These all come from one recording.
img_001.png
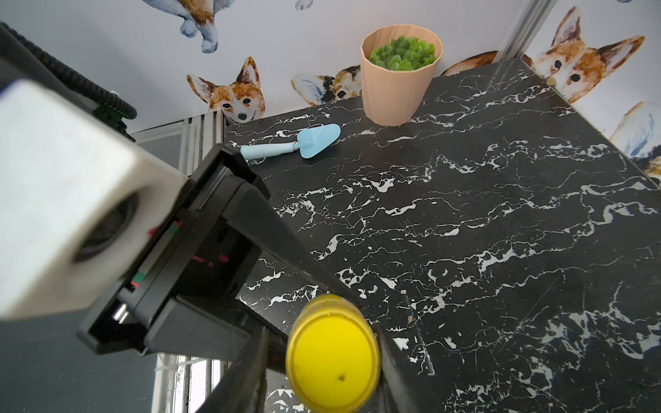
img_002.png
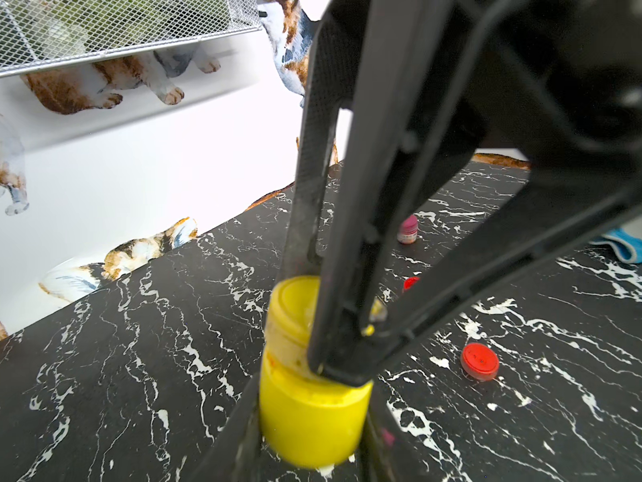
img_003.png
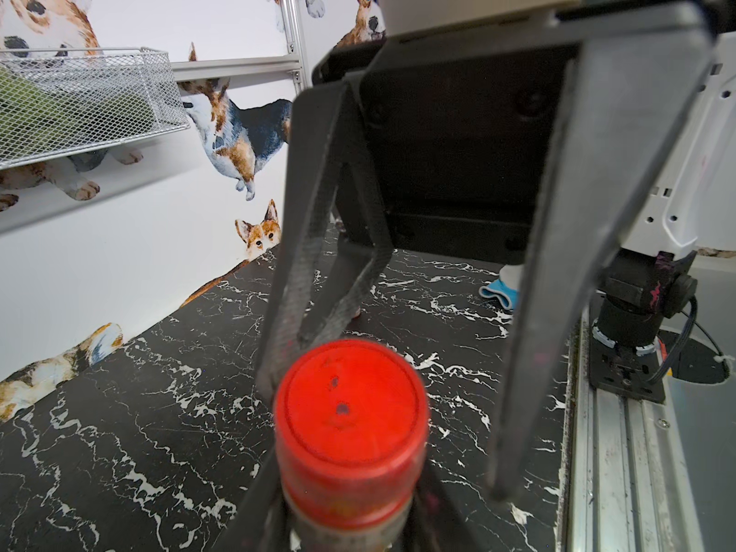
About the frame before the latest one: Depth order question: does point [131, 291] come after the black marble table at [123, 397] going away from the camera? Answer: yes
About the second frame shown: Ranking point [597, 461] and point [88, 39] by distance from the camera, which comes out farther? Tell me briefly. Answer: Point [88, 39] is the more distant one.
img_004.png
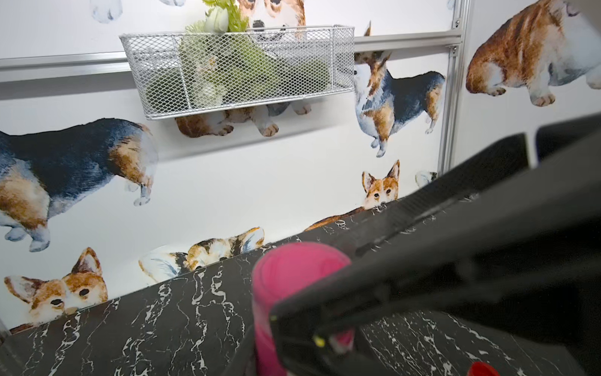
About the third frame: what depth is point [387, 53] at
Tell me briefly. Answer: It's 8.9 cm away.
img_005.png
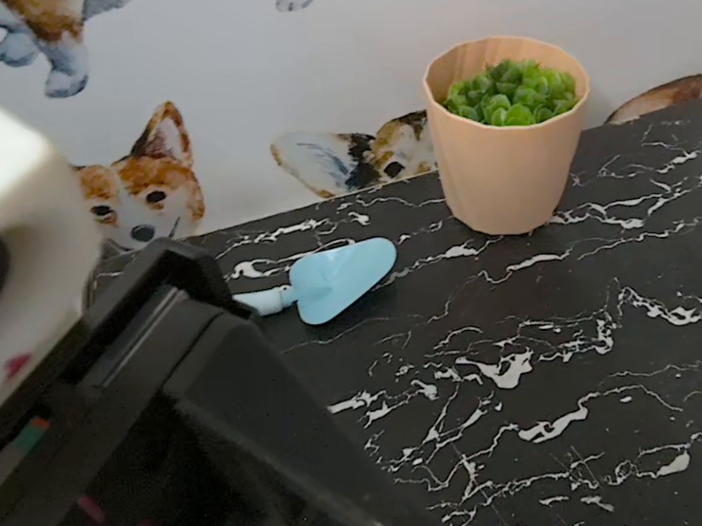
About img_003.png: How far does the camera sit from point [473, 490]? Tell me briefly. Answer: The camera is 32.7 cm from point [473, 490].
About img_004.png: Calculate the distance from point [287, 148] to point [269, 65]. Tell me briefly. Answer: Just about 21.8 cm.
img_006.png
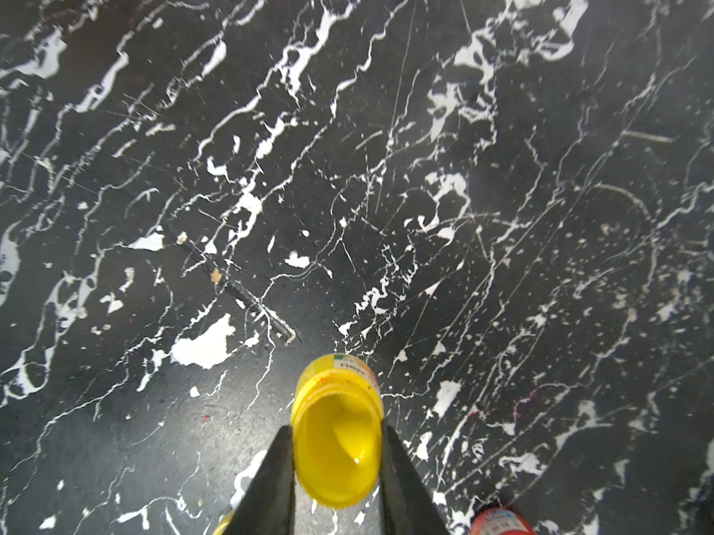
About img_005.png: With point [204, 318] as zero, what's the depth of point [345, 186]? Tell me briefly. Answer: by 54.0 cm
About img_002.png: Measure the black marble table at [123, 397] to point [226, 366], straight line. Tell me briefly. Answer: Around 12.4 cm.
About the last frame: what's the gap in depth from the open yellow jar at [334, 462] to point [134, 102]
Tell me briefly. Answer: About 11.3 cm.
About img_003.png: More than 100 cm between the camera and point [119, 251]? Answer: no
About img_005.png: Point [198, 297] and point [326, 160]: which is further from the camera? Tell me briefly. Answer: My answer is point [326, 160].
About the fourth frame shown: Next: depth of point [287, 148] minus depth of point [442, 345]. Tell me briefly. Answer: That's about 28.5 cm.
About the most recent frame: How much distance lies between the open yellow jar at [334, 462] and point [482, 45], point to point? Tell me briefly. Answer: They're about 23.3 cm apart.
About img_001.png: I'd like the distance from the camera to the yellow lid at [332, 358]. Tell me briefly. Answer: The depth is 7.9 cm.
